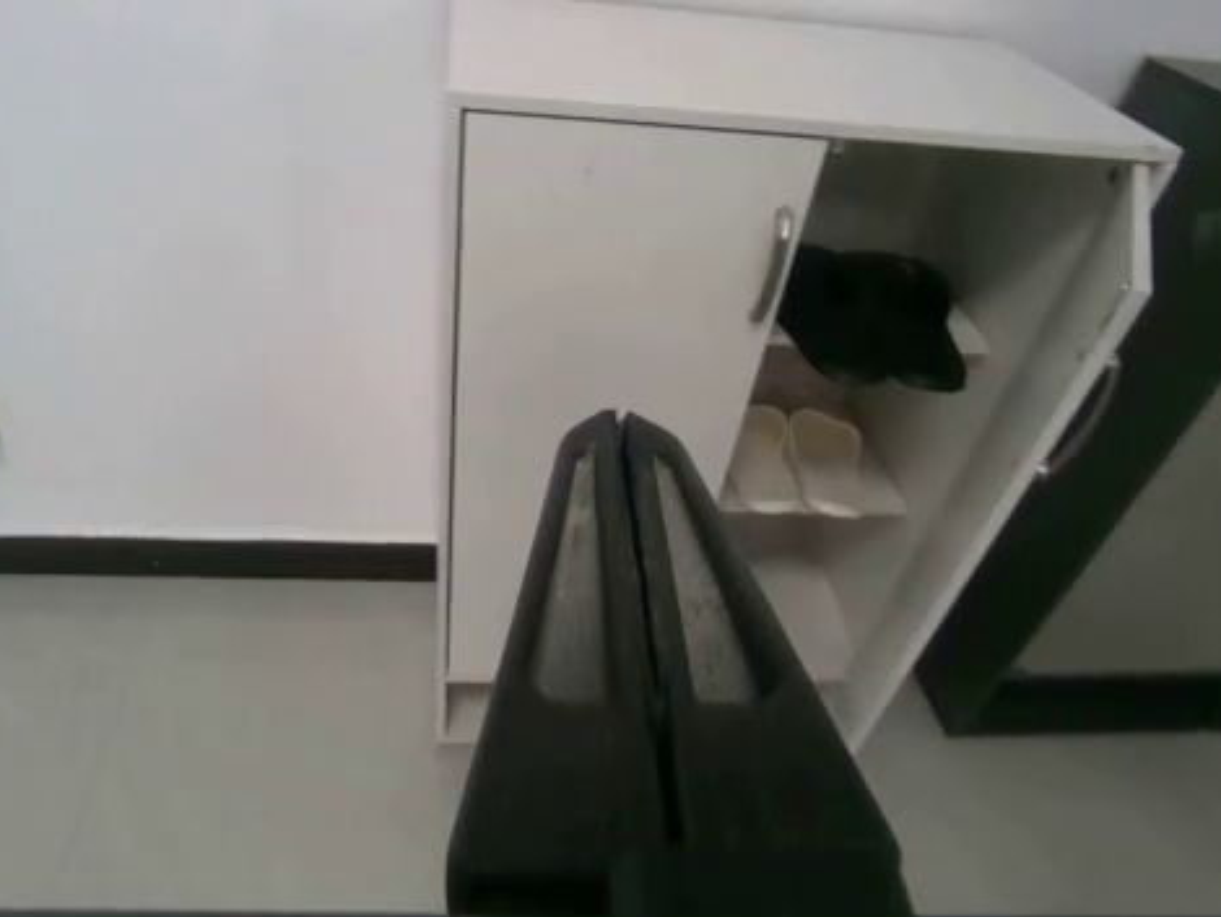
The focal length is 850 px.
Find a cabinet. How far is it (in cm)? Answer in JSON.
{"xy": [622, 289], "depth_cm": 60.8}
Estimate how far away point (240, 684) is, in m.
1.05
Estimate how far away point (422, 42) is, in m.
0.75
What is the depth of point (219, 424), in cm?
100.5
